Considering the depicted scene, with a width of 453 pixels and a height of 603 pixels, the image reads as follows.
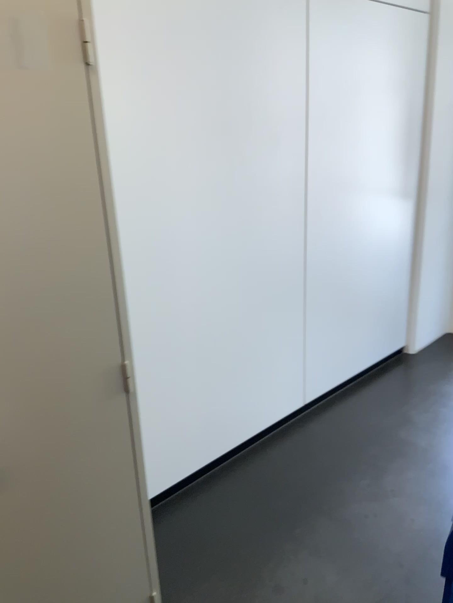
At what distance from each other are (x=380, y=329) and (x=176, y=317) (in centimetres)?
174

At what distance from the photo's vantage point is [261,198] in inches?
90.4

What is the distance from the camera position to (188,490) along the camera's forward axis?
7.55 ft

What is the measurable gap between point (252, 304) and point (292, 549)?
105cm

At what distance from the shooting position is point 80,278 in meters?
1.19

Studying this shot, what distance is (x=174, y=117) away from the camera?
1.88 meters

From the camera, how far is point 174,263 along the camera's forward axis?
2027 mm

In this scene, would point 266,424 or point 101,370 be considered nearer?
point 101,370

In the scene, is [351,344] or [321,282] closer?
[321,282]

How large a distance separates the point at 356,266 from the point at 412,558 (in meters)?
1.57

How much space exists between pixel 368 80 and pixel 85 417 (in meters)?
2.29

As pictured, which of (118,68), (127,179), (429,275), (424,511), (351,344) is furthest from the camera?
(429,275)

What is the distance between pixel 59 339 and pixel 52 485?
376mm

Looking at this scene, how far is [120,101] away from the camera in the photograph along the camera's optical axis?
63.0 inches

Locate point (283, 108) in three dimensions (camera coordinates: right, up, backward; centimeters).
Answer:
(26, 84, -228)

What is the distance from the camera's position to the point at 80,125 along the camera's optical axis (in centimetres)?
112

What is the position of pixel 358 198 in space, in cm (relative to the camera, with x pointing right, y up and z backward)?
(75, 54, -284)

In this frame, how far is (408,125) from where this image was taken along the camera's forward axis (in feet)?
10.2

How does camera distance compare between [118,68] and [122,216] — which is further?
[122,216]

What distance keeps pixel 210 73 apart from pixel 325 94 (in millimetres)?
754

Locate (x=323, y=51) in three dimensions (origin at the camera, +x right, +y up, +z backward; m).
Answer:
(0.46, 1.14, -2.37)

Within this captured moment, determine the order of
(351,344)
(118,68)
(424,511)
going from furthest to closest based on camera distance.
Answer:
(351,344) → (424,511) → (118,68)

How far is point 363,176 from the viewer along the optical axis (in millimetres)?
2828
